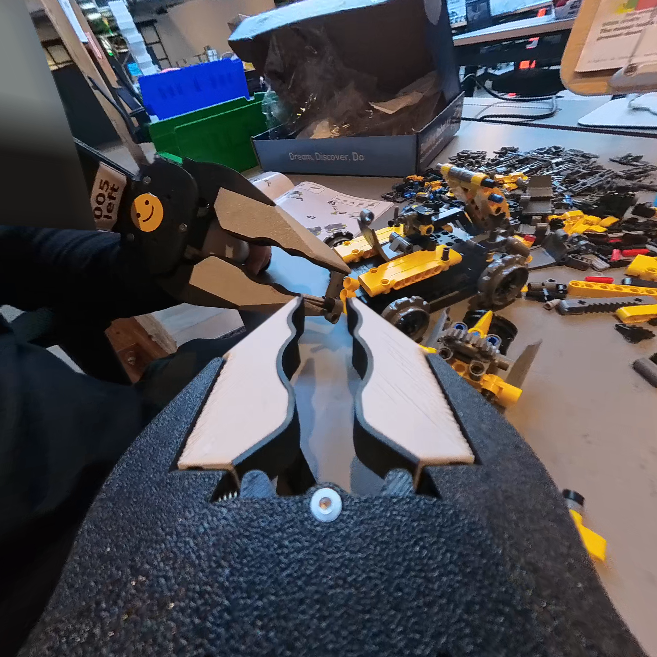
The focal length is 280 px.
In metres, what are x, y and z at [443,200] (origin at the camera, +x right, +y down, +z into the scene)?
(0.138, -0.154, 0.329)

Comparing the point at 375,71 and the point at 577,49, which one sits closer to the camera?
the point at 577,49

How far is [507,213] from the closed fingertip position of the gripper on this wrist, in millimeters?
173

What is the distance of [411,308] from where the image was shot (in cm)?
17.3

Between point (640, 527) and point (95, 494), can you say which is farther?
point (95, 494)

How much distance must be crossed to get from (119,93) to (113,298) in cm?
501.5

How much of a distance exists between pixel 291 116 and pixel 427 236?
444 mm

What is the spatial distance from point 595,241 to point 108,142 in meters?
6.105

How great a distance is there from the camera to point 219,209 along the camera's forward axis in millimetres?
183

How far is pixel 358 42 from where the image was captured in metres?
0.407

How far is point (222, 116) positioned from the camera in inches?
20.30

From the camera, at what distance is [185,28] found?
4.856 meters

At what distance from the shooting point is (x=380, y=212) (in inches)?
13.87

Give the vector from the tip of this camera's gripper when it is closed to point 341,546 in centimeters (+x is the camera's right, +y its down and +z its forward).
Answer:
(0.3, 5.1, -10.6)

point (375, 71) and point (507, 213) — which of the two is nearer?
point (507, 213)

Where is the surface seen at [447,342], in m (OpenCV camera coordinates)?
(0.060, 0.007, 0.140)

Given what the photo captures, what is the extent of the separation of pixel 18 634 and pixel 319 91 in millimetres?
652

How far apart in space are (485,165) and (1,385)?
55.2 cm

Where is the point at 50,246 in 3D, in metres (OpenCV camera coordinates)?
(-0.281, -0.082, 0.278)

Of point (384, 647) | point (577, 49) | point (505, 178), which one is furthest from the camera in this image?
point (577, 49)

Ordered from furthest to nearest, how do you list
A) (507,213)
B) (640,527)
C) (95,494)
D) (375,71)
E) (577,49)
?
(375,71), (577,49), (507,213), (95,494), (640,527)

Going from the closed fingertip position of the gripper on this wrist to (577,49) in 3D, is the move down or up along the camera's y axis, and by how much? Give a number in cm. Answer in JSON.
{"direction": "up", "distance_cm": 35.4}

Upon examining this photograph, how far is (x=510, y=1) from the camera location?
3165 mm

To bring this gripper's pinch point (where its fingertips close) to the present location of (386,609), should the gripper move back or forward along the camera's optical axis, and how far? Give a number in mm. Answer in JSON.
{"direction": "back", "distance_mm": 113}

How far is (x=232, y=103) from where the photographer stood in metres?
0.679

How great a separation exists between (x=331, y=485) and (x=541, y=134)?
612 millimetres

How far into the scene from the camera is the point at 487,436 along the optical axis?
6.9cm
